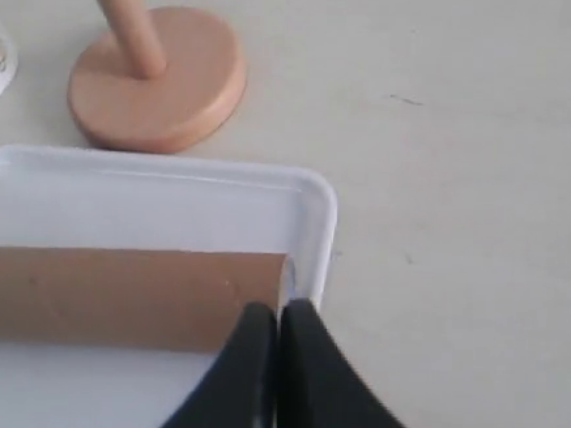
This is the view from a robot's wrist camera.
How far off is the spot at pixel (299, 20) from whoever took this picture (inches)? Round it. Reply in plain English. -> From the lens, the spot at pixel (299, 20) is about 19 in away.
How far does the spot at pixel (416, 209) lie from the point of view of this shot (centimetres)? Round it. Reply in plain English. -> The spot at pixel (416, 209) appears at a camera distance of 38 cm.
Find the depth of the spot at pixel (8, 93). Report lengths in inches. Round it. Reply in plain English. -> Looking through the camera, the spot at pixel (8, 93) is about 20 in away.
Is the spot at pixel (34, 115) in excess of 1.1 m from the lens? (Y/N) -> N
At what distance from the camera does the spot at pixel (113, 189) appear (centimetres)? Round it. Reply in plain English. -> The estimated depth of the spot at pixel (113, 189) from the camera is 43 cm.
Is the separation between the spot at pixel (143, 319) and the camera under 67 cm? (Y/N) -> Y
